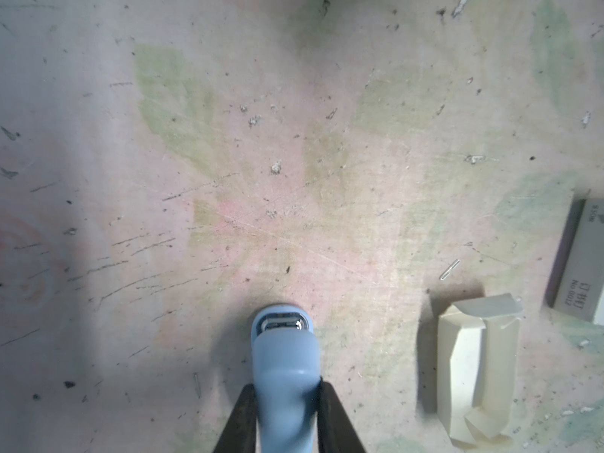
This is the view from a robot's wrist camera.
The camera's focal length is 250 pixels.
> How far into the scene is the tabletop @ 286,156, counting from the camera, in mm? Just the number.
110
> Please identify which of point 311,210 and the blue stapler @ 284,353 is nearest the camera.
blue stapler @ 284,353
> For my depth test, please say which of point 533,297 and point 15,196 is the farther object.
point 533,297
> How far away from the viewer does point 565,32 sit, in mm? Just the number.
124
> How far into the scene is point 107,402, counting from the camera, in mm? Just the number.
107
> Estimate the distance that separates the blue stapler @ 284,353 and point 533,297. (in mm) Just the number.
136
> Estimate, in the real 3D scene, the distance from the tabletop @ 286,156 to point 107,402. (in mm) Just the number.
133
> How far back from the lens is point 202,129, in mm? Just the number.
103
